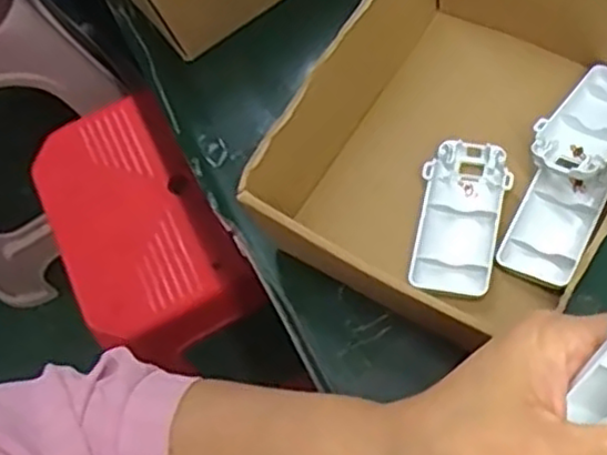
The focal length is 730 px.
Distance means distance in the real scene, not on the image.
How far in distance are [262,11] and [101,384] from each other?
27.5 centimetres

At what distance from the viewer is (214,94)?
1.671ft

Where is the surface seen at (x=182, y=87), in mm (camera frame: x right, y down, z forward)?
(-76, -95, 522)

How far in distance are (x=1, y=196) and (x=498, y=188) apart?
1.34 m

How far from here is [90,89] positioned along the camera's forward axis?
109.9 centimetres

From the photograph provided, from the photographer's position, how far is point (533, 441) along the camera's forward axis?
239 mm

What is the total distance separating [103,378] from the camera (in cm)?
38.5

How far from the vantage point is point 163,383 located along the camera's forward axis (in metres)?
0.38

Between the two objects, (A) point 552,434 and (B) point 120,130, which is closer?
(A) point 552,434

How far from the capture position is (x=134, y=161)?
2.801ft

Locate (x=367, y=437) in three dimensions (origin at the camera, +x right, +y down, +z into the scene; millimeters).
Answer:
(26, 80, 281)

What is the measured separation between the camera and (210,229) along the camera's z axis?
76.8cm

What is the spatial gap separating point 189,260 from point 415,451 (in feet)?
1.72

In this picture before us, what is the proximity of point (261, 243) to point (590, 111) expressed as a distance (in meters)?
0.22

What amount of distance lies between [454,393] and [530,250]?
16.0cm

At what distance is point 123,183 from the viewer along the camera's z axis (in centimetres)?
85.4

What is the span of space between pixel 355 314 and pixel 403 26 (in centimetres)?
18.3

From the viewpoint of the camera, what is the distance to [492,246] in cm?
40.4

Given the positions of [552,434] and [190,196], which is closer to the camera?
[552,434]

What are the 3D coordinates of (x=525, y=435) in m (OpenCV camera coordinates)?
(0.076, 0.071, 0.240)
